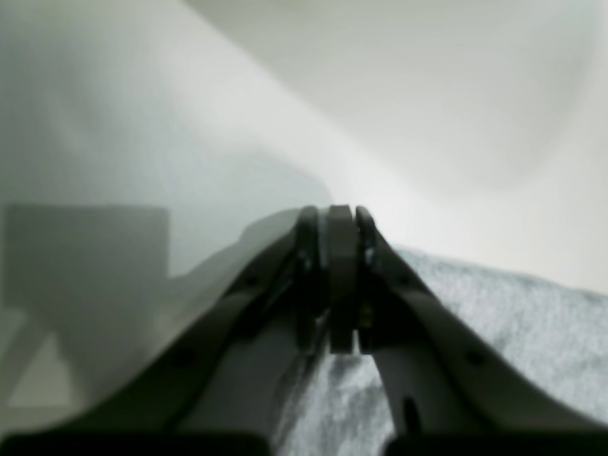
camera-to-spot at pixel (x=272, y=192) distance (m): 0.117
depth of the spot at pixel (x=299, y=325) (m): 0.096
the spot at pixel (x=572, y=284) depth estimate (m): 0.121
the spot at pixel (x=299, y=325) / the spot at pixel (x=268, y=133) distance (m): 0.063
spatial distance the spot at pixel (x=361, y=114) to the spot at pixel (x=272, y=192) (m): 0.041
